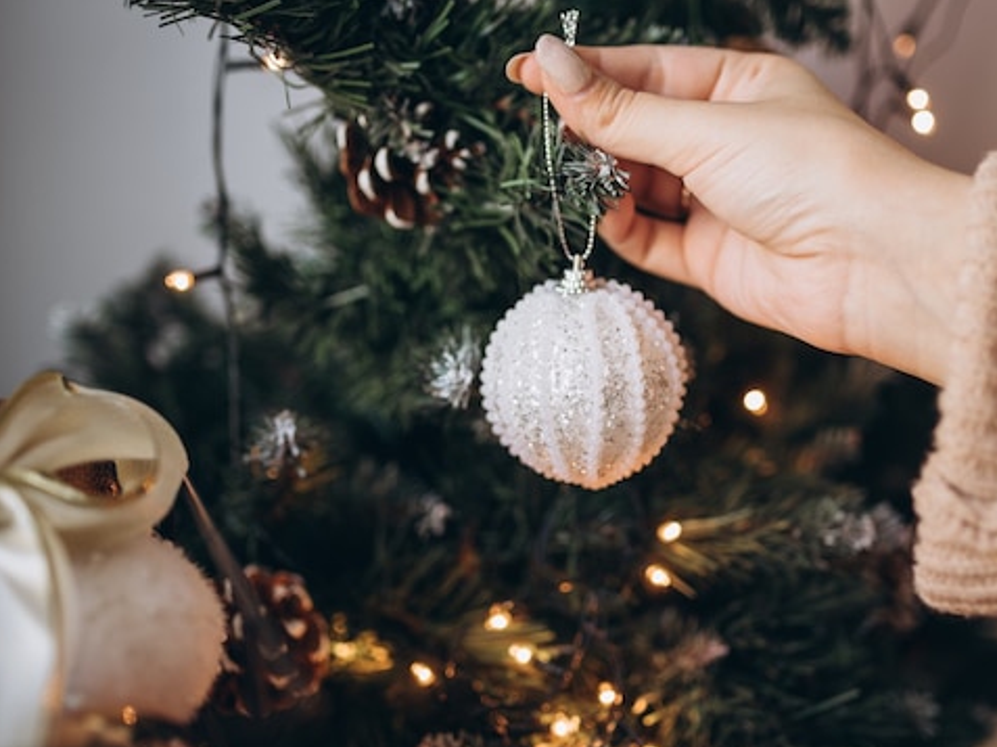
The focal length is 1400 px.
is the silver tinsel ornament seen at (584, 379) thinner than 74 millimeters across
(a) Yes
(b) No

(a)

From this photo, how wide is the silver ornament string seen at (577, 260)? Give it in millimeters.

17 millimeters

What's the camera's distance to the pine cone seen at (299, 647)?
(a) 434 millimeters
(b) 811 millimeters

(a)

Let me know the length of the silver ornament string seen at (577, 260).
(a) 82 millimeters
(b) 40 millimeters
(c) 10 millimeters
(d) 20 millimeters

(a)

